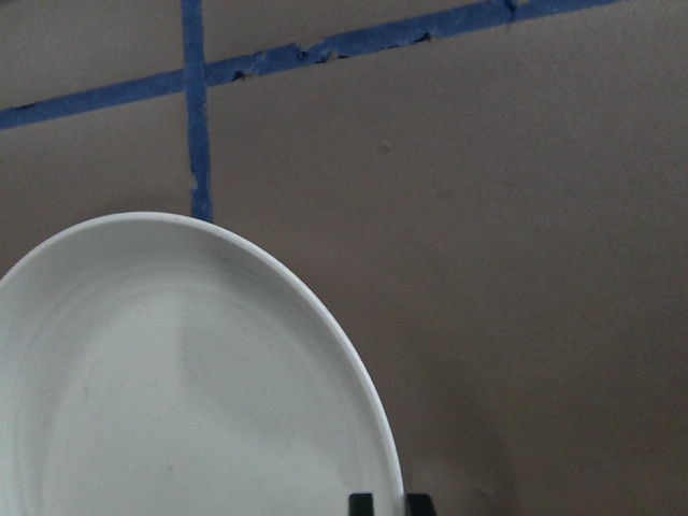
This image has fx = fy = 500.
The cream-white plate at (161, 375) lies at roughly 21 cm from the camera.
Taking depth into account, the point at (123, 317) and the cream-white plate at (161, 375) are 3 cm apart.
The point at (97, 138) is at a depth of 23 cm.
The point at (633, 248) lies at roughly 16 cm from the camera.
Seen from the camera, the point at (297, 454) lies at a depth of 19 cm.
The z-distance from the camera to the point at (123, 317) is 21 cm.
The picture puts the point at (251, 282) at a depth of 19 cm.
